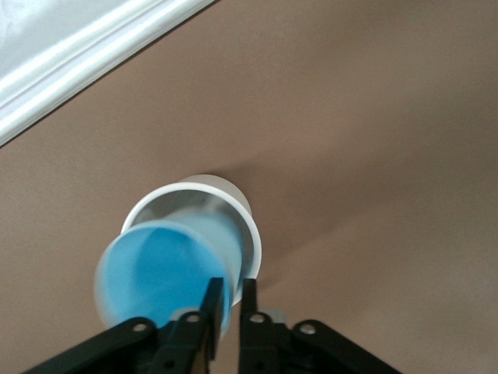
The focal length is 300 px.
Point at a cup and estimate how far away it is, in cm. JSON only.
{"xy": [189, 226], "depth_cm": 17.9}
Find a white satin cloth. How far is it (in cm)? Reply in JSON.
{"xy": [59, 44], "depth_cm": 24.4}
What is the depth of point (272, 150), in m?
0.27
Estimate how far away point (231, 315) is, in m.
0.30
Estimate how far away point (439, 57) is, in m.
0.26
